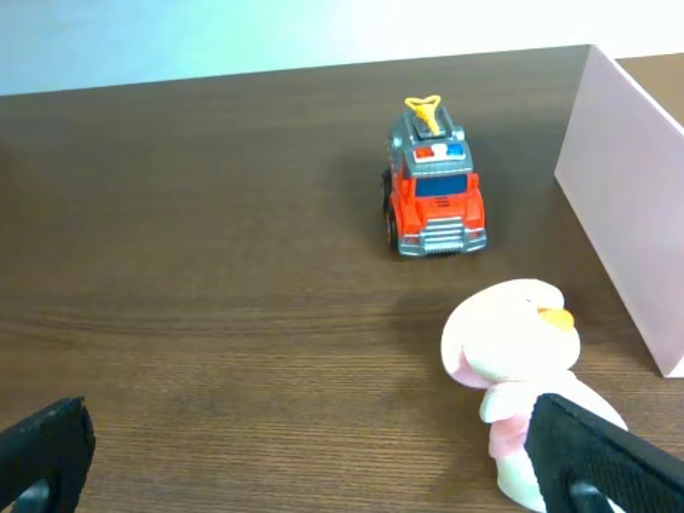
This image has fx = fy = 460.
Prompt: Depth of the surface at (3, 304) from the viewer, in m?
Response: It's about 0.324 m away.

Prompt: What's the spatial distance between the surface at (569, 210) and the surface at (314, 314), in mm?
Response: ~203 mm

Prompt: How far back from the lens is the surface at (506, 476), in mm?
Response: Roughly 203 mm.

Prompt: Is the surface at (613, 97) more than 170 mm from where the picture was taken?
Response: Yep.

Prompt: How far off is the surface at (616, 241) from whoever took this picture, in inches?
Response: Depth: 11.4 in.

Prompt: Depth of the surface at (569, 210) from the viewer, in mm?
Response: Depth: 347 mm.

